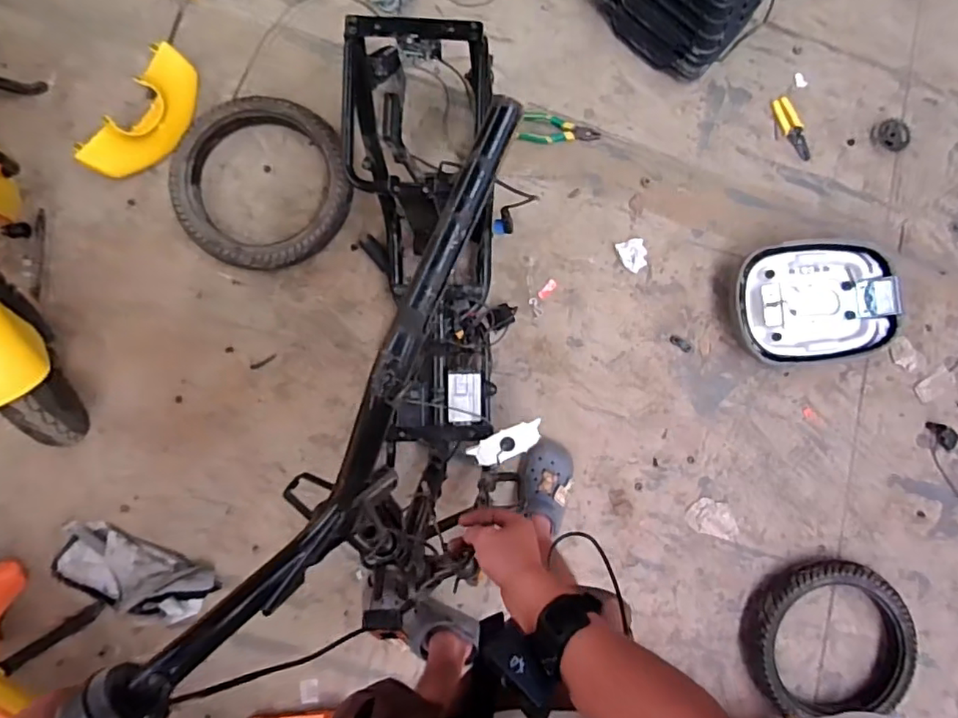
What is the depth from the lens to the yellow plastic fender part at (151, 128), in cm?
118.3
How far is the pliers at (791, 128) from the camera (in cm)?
136.5
